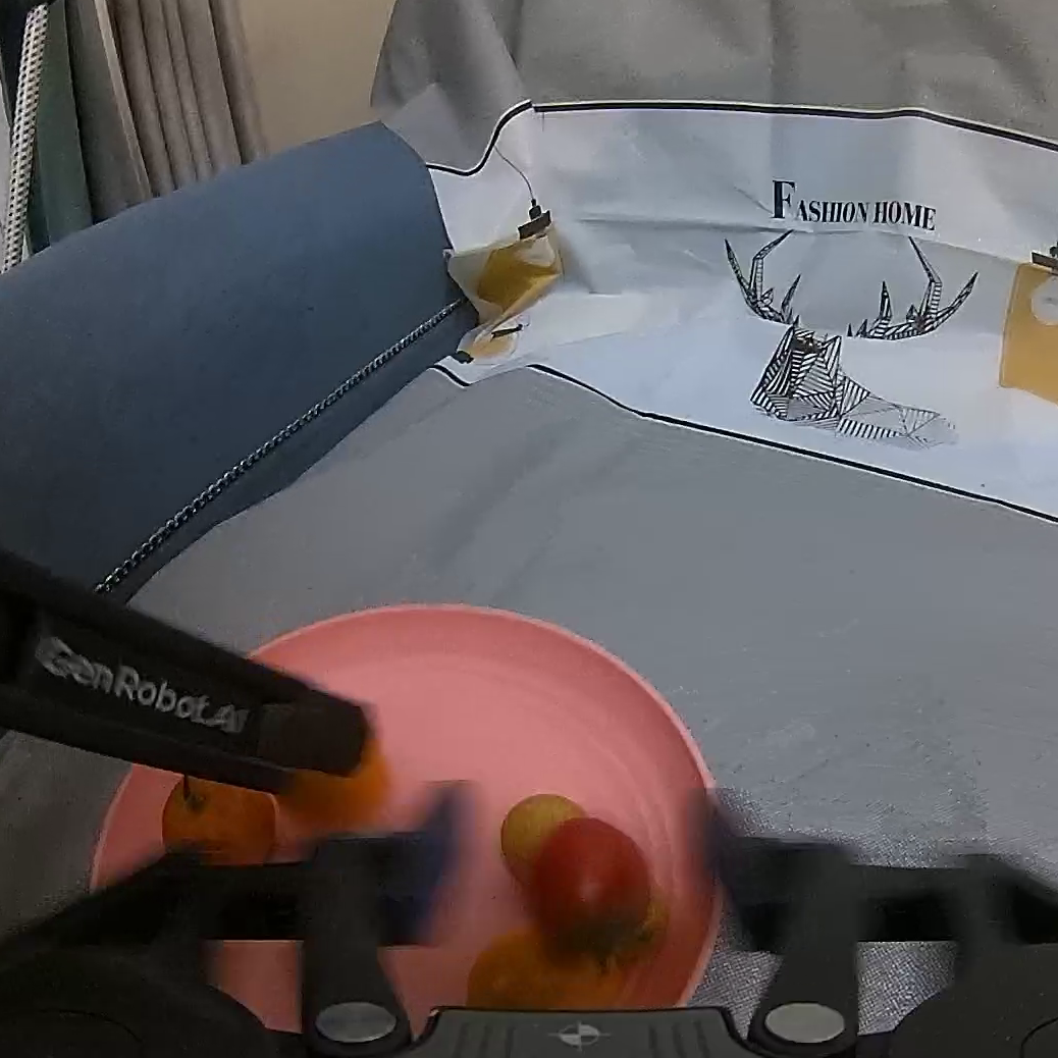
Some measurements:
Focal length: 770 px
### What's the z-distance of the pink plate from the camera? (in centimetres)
About 26.7 cm from the camera.

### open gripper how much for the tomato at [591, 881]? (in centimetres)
My estimate is 3.1 cm.

